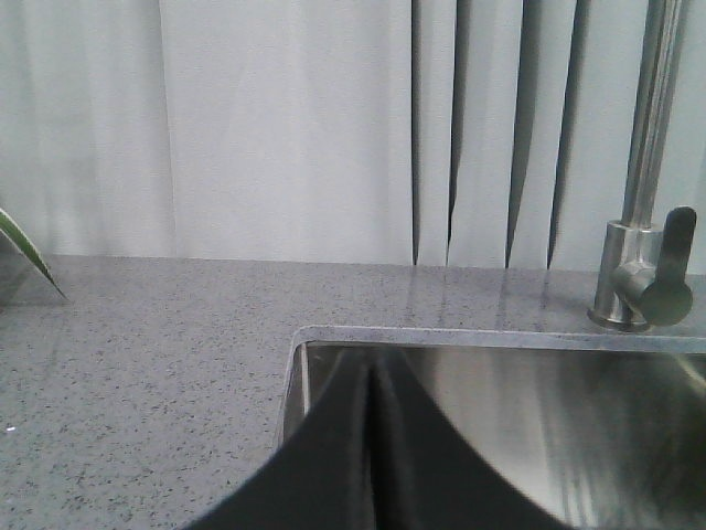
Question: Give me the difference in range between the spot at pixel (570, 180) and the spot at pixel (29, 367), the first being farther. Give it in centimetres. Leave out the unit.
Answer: 21.7

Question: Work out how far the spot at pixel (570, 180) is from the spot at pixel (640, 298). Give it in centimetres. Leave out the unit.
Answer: 20.5

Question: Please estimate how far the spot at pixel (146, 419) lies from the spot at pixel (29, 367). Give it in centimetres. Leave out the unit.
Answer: 11.8

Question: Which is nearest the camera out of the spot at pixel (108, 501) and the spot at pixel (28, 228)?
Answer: spot at pixel (108, 501)

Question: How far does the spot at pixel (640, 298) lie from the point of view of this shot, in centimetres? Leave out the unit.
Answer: 43.9

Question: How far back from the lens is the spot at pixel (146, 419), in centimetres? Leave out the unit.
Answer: 33.6

